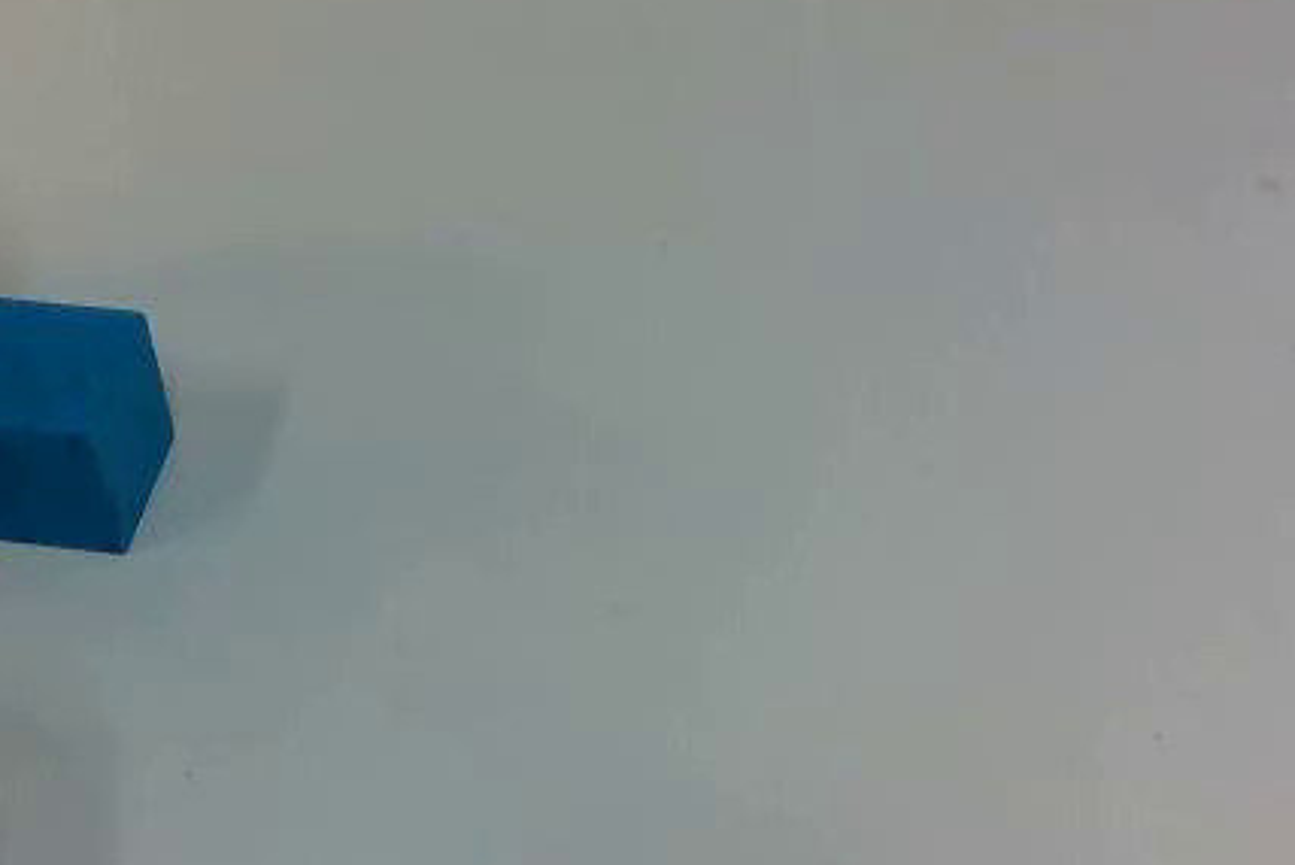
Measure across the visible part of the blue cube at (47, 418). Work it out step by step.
True size ≈ 6.8 cm
Opposite edges: (33, 545), (60, 304)
Size in pixels = √((60 − 33)² + (545 − 304)²) = 243 px
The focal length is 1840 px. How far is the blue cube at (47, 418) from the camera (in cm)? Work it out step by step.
Depth = focal length × true size / size in pixels = 1840 × 6.8 / 243 = 51.5 cm
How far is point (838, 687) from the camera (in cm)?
47.5
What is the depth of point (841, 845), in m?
0.444
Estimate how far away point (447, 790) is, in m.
0.462
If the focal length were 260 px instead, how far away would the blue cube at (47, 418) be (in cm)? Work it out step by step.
Depth = focal length × true size / size in pixels = 260 × 6.8 / 243 = 7.3 cm
